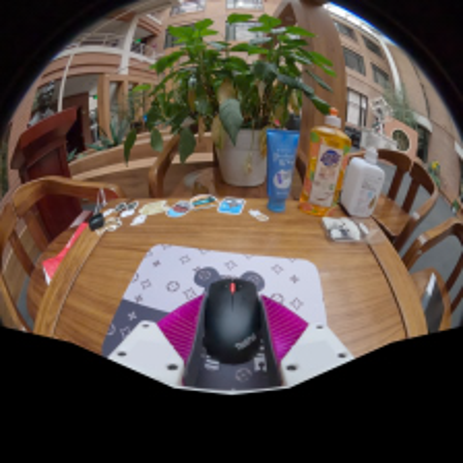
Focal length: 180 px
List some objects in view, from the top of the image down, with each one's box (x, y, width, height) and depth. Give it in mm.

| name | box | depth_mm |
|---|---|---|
| orange soap bottle | [300, 107, 51, 110] | 262 |
| blue squeeze tube | [267, 128, 33, 85] | 279 |
| white pump bottle | [341, 147, 43, 70] | 290 |
| sticker | [190, 194, 29, 17] | 387 |
| sticker | [217, 196, 29, 19] | 376 |
| sticker | [165, 200, 27, 17] | 370 |
| sticker | [138, 200, 31, 15] | 372 |
| sticker | [248, 209, 21, 12] | 345 |
| sticker | [130, 215, 17, 10] | 335 |
| clear plastic packet | [322, 217, 62, 27] | 295 |
| white patterned mouse pad | [101, 244, 226, 114] | 230 |

